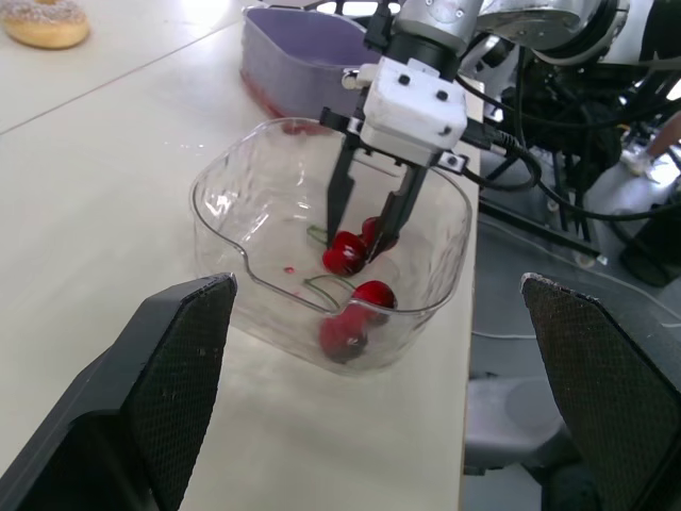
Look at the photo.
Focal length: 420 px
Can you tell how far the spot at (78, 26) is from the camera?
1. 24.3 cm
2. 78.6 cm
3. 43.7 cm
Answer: 3
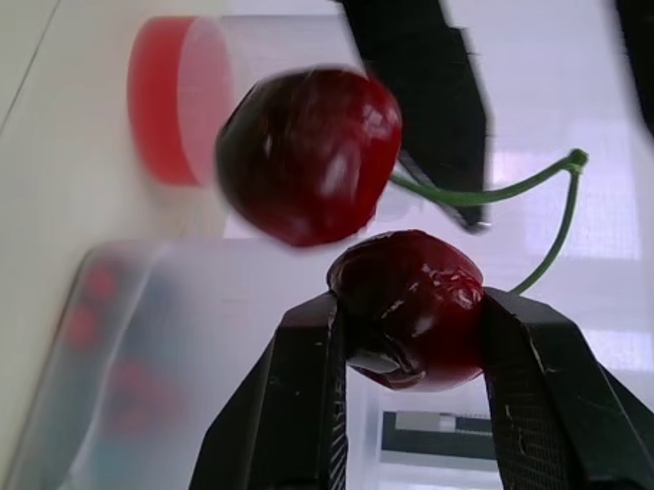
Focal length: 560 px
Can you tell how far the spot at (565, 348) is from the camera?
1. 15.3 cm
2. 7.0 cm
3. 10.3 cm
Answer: 2
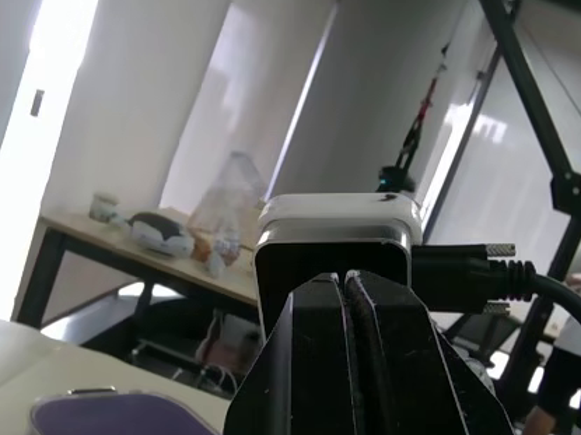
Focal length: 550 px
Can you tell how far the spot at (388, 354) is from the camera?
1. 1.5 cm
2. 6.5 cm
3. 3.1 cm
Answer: 2
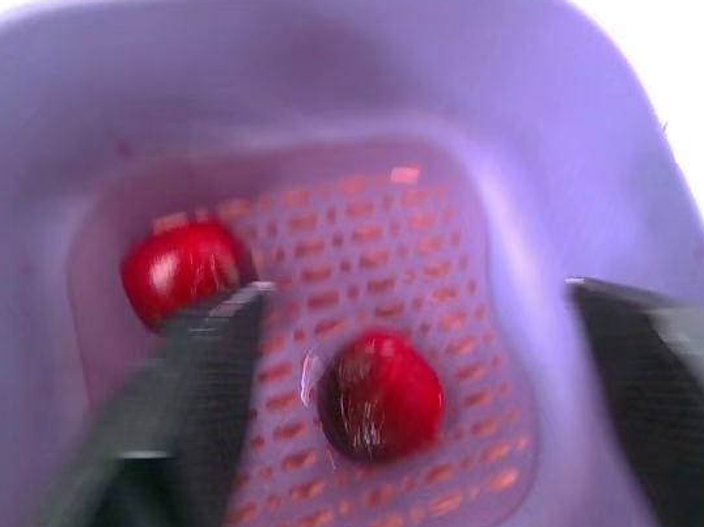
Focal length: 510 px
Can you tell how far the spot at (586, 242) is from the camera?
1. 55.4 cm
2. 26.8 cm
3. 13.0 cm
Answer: 3
